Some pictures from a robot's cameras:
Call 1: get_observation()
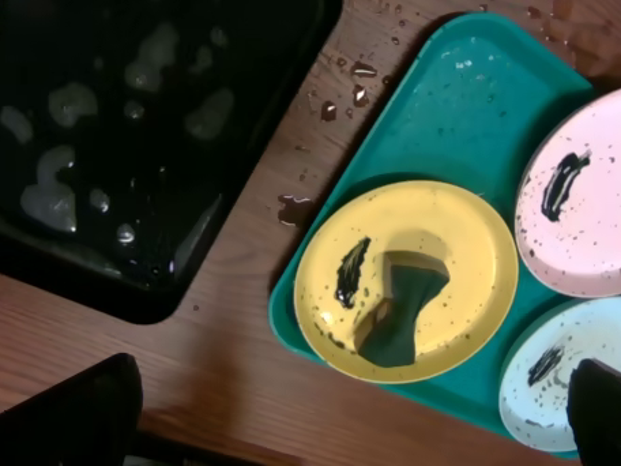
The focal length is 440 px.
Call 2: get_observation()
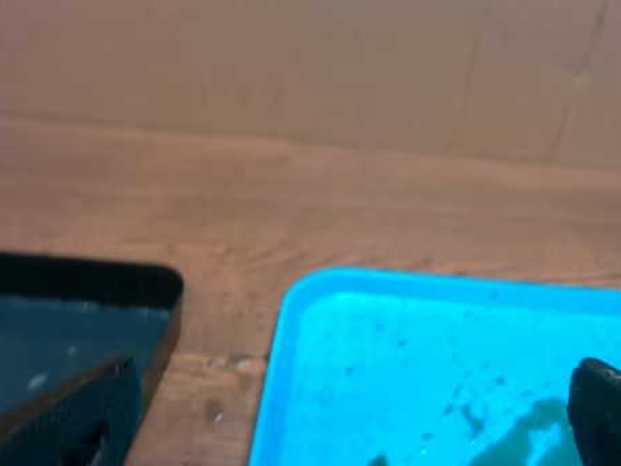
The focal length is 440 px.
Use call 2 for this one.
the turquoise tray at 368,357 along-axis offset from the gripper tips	15.6 centimetres
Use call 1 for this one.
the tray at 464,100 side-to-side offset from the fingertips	8.0 centimetres right
